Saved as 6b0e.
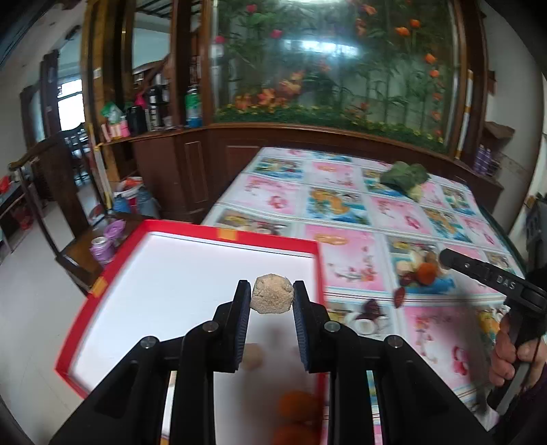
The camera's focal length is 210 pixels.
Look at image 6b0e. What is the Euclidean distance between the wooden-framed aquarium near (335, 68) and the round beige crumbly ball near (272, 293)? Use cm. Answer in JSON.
{"value_cm": 141.2}

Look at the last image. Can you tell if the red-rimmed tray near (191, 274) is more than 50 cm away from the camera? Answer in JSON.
{"value": false}

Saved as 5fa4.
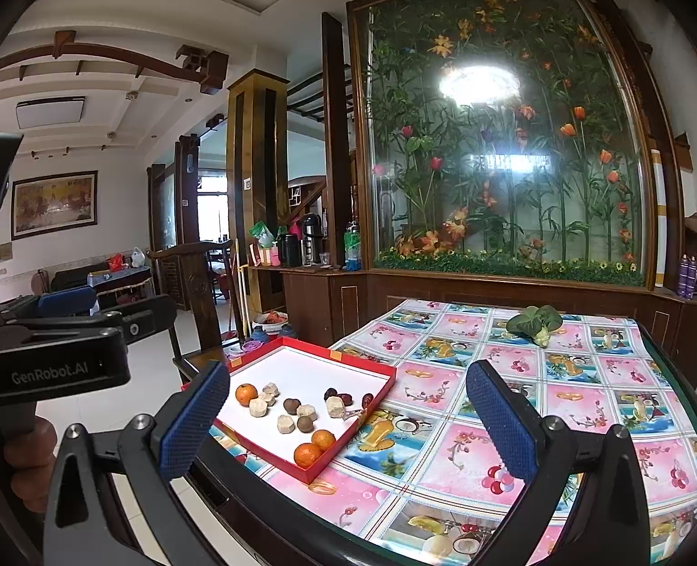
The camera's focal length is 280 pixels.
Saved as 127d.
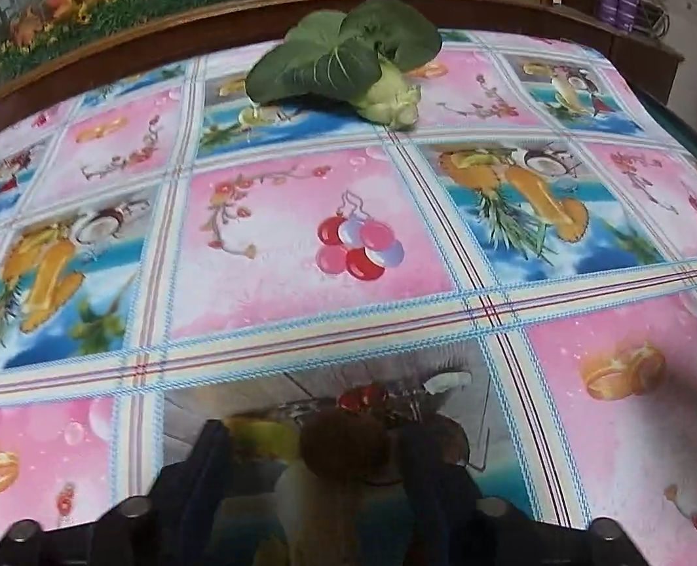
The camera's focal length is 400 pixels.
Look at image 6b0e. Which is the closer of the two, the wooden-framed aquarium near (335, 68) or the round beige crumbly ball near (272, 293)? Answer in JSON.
{"value": "round beige crumbly ball"}

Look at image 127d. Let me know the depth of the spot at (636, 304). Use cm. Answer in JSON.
{"value_cm": 16.3}

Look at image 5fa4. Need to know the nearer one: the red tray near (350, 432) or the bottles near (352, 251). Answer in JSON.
{"value": "red tray"}

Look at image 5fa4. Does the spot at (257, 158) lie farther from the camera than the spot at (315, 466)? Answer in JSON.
{"value": true}

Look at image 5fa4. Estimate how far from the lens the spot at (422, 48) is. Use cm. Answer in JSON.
{"value_cm": 129.1}

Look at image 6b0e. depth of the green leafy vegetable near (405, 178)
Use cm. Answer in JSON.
{"value_cm": 44.3}

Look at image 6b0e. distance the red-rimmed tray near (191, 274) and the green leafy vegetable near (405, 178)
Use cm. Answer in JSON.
{"value_cm": 51.6}

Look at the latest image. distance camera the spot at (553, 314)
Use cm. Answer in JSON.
{"value_cm": 16.0}

